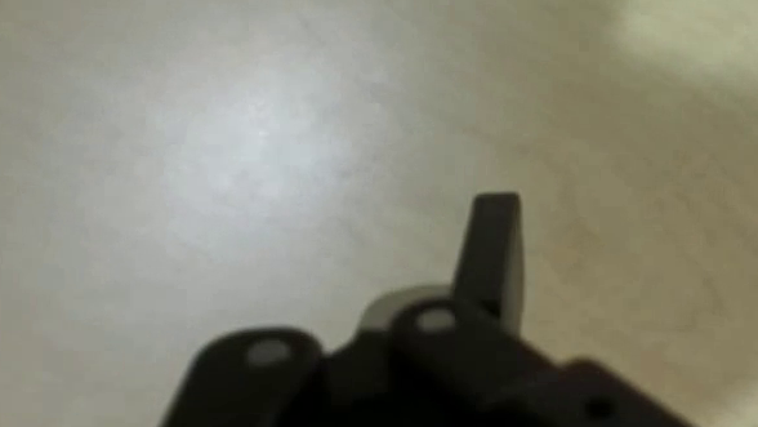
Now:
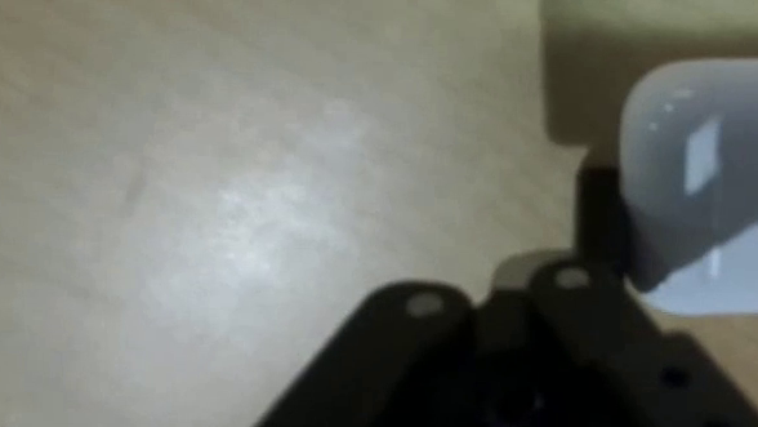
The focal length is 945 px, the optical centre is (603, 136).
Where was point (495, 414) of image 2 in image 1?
on the gripper
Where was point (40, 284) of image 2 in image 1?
[424, 113]
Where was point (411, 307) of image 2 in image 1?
on the gripper
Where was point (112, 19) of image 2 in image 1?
out of view
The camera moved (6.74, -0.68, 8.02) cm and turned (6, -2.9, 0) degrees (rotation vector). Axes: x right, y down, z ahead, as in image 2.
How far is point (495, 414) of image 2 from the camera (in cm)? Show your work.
Match in image 1: it moves with the camera, so can't triangulate
Estimated depth ≈ 11.7 cm
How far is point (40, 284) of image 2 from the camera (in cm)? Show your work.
Match in image 1: (424, 113)
Lens distortion: small
Without the rotation = (424, 113) rotated by (-6, 2.9, 0) degrees = (473, 212)
Disparity in x = 473 - 40 = 433 px
Pixels from centre = 473 - 603 = -130 px
Depth = (focal length · move right - pixels from centre · move ahead) / disparity = (945 · 6.74 - (-130) · 8.02) / 433 = (6369.3 - (-1042.6)) / 433 = 7411.9 / 433 = 17.1 cm
